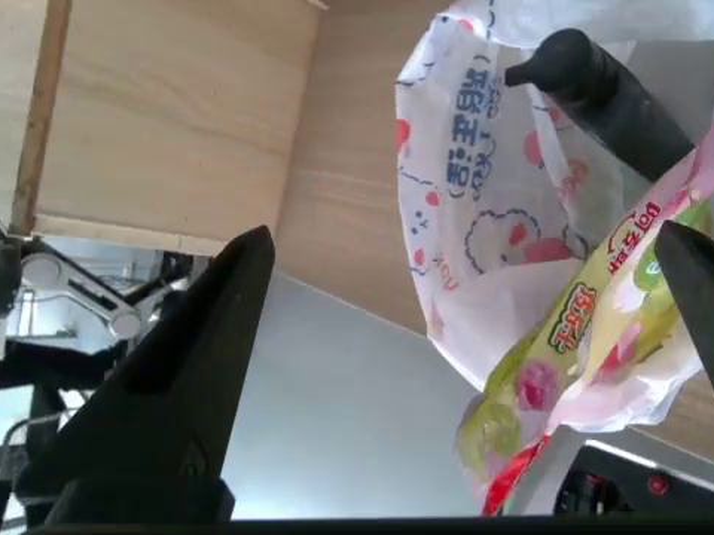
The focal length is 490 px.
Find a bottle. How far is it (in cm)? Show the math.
Position in the image: (612, 103)
Endpoints: (584, 131), (627, 69)
Size in the image = √((627 − 584)² + (131 − 69)²) = 75 px
Physical size ≈ 3.7 cm
Distance = focal length × physical size ÷ size in the image = 490 × 3.7 ÷ 75 = 24.2 cm
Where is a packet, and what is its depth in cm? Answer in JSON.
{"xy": [604, 311], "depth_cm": 19.6}
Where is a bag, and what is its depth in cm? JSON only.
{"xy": [446, 164], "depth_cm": 40.0}
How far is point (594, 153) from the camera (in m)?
0.343
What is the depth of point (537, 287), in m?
0.330
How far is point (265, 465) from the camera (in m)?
1.698
